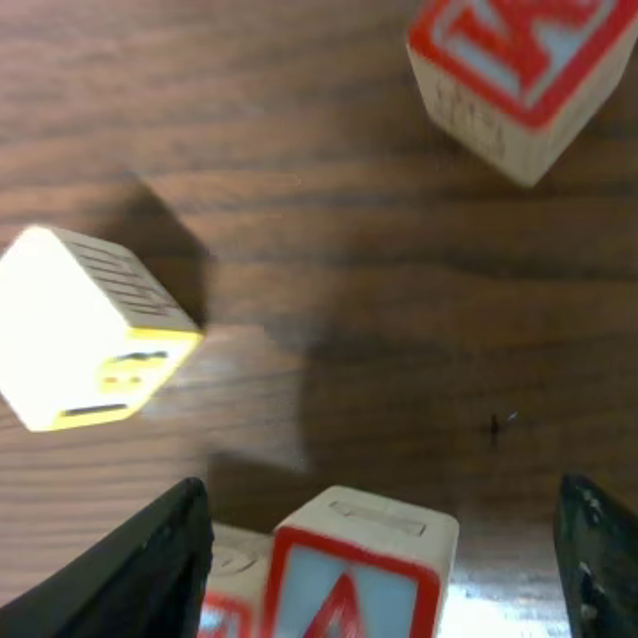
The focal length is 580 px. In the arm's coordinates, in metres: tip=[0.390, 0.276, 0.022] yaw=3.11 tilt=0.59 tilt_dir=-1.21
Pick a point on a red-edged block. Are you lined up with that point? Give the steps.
Red-edged block: pixel (364, 552)
Going straight down, the gripper lands at: (379, 519)
Gap right in the image ≈ -0.002 m
Gap up in the image ≈ -0.004 m
Image right, in the arm's axes = (cos(yaw), sin(yaw)) = (cos(3.11), sin(3.11)) = (-1.000, 0.032)
Image up, in the arm's axes = (-sin(yaw), cos(yaw)) = (-0.032, -1.000)
Move = gap right × image right + gap up × image up = -0.002 × (-1.000, 0.032) + (-0.004) × (-0.032, -1.000) = (0.002, 0.004) m
Goal = tip + move = (0.390, 0.276) + (0.002, 0.004) = (0.392, 0.280) m
Distance to move = √(0.002² + 0.004²) = 0.004 m
Lined up (within 0.02 m)? 0.004 < 0.02, so yes
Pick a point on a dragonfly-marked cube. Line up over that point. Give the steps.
Dragonfly-marked cube: pixel (77, 334)
Going straight down, the gripper lands at: (379, 519)
Gap right in the image ≈ -0.058 m
Gap up in the image ≈ 0.032 m
Image right, in the arm's axes = (cos(yaw), sin(yaw)) = (cos(3.11), sin(3.11)) = (-1.000, 0.032)
Image up, in the arm's axes = (-sin(yaw), cos(yaw)) = (-0.032, -1.000)
Move = gap right × image right + gap up × image up = -0.058 × (-1.000, 0.032) + 0.032 × (-0.032, -1.000) = (0.057, -0.034) m
Goal = tip + move = (0.390, 0.276) + (0.057, -0.034) = (0.447, 0.242) m
Distance to move = √(0.057² + (-0.034)²) = 0.066 m
Lined up already (within 0.02 m)? 0.066 ≥ 0.02, so no
